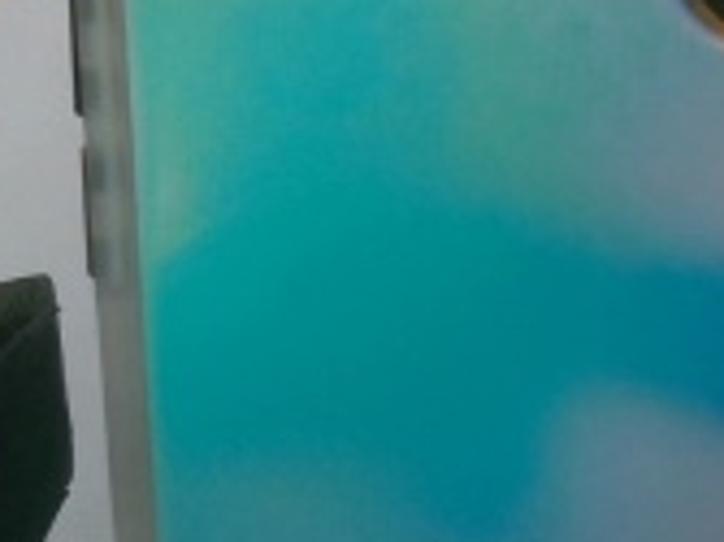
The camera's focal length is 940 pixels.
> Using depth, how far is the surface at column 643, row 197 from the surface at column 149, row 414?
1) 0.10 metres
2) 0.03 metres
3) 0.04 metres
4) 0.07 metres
3)
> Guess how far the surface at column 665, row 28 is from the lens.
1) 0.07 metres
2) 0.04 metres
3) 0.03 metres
1)
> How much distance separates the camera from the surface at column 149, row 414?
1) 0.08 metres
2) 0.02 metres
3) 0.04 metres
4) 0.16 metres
1)
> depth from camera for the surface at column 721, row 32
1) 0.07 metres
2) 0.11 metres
1)
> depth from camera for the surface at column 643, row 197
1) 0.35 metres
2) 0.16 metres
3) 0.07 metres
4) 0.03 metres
3)
